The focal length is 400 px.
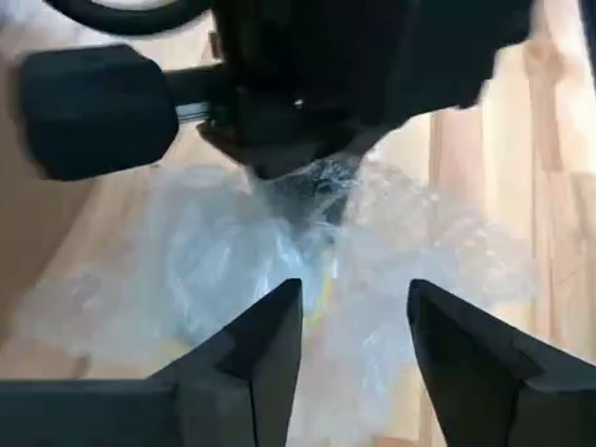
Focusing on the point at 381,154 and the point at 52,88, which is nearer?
the point at 52,88

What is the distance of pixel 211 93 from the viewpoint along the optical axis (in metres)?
0.140

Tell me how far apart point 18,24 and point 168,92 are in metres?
0.489

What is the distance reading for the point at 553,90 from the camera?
0.357m

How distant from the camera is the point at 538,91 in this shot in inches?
14.10

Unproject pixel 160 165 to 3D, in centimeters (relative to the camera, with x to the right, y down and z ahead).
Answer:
(-12.0, -5.1, 36.2)

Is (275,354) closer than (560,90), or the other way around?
(275,354)

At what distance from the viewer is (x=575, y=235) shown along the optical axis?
11.45 inches

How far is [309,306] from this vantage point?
0.289 meters

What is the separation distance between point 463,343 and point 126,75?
0.368 ft

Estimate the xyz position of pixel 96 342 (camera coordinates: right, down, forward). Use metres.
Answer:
(-0.143, 0.085, 0.293)

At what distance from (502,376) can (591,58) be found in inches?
17.42

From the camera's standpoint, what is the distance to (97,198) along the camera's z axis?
0.355 metres

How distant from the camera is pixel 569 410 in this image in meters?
0.046

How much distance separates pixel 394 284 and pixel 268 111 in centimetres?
18.5

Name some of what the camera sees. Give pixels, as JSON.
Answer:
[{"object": "mug", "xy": [246, 268]}]

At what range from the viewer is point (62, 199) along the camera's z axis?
13.66 inches

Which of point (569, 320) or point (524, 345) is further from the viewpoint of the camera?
point (569, 320)
